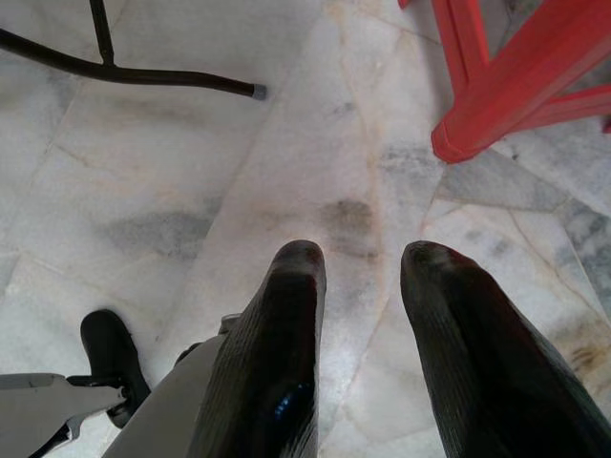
Operator: Guess how far the spot at pixel [583, 345] is from the lens.
Robot: 657 mm
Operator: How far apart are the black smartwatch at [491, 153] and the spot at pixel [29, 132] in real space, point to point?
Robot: no black smartwatch visible
Operator: What's the camera depth reading for the spot at pixel [145, 127]?
Robot: 682 mm
Operator: How much distance separates the camera from the floor at [191, 143]?
Robot: 678 mm
